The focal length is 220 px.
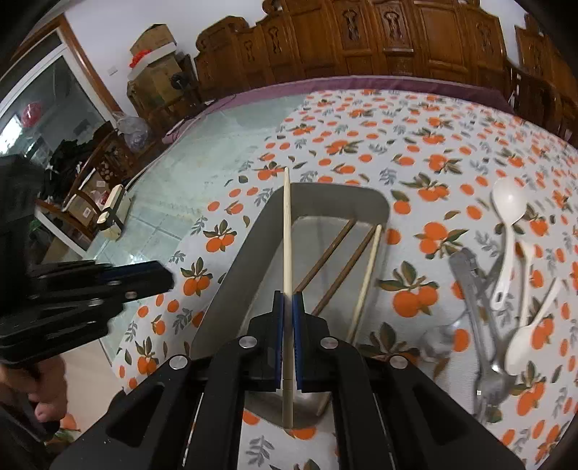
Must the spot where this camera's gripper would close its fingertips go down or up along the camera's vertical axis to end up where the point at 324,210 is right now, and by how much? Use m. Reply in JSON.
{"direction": "up", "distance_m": 0.075}

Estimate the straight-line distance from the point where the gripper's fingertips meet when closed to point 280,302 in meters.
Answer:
0.019

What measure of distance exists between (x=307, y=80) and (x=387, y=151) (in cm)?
103.9

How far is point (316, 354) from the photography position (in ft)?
0.252

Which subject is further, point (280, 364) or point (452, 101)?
point (452, 101)

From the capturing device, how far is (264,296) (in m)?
0.227

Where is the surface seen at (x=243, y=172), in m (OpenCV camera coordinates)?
(-0.078, -0.125, 0.375)

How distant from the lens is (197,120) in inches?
30.92

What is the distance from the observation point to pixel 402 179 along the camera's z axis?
256 millimetres

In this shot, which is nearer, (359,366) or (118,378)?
(359,366)

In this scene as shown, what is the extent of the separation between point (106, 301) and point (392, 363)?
0.448 feet

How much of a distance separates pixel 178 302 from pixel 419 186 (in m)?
0.348

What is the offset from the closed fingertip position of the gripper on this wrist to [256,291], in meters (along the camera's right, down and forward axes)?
(-0.034, 0.014, 0.102)

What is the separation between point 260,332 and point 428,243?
196 millimetres

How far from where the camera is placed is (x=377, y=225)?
0.226 m

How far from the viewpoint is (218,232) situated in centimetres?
31.2

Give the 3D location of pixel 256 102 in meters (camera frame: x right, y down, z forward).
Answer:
(-0.107, -0.483, 0.646)

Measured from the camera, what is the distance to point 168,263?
0.314 metres

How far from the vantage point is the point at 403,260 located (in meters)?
0.200

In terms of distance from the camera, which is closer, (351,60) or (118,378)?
(118,378)

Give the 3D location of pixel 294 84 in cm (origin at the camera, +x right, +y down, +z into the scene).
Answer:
(3.7, -89.3, 101.8)

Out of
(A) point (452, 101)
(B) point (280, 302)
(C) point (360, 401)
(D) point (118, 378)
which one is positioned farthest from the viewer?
(A) point (452, 101)

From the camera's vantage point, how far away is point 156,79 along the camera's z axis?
116.5cm

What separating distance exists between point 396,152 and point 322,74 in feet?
3.495

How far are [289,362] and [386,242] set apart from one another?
166mm

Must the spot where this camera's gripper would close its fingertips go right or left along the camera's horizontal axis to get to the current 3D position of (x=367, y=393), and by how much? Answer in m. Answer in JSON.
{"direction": "right", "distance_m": 0.023}

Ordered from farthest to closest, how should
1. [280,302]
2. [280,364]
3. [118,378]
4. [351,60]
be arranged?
[351,60]
[118,378]
[280,302]
[280,364]
